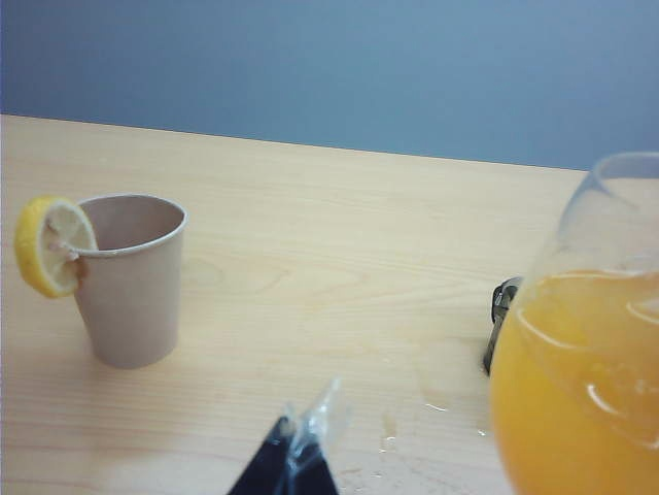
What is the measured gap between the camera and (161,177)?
57.3 cm

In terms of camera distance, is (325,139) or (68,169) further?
(325,139)

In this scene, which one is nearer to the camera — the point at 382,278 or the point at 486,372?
the point at 486,372

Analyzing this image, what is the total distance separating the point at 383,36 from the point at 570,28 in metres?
0.259

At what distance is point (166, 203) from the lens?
307 mm

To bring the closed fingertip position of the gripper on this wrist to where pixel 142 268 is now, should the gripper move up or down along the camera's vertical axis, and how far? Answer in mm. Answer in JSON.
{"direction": "up", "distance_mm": 27}

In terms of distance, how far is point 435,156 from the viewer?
2.461 feet

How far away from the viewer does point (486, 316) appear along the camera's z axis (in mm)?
391

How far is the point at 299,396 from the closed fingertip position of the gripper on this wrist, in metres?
0.208

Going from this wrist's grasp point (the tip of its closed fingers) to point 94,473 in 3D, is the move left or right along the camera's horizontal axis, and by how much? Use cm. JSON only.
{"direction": "left", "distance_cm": 11.5}

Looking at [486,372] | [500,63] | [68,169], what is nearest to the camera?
[486,372]

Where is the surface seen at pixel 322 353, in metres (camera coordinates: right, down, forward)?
(-0.011, 0.074, 0.332)

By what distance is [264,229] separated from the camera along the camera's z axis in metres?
0.485

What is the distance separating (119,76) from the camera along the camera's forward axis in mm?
691

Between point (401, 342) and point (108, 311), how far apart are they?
19.9 cm

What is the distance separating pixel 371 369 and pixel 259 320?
0.307 ft

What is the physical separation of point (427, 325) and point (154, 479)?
218 mm

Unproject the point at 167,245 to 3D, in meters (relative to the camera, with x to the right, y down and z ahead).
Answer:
(-0.098, -0.002, 0.269)

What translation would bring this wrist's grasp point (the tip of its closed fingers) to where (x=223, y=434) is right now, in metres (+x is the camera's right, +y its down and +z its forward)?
(-0.056, 0.067, 0.171)

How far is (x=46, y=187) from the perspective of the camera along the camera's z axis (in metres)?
0.518

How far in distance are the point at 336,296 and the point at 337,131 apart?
0.404 meters

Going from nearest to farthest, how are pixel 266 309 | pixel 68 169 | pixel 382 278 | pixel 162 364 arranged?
pixel 162 364 → pixel 266 309 → pixel 382 278 → pixel 68 169

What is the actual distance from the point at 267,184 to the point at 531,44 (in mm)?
422

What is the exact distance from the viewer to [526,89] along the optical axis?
0.694 m

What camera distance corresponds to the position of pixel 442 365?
33.3 cm

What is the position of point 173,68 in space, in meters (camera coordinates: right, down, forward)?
(-0.240, -0.262, 0.684)

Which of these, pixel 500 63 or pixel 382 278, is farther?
pixel 500 63
